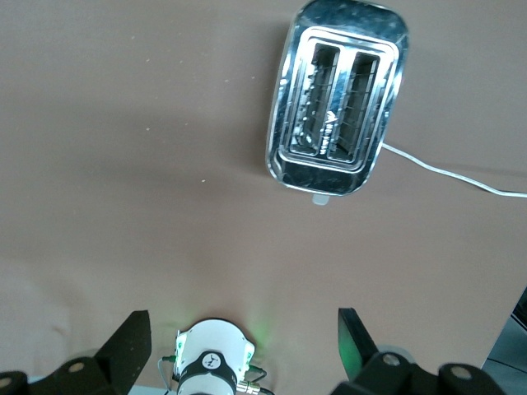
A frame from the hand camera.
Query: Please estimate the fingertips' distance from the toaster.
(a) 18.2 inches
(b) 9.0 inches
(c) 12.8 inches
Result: (c) 12.8 inches
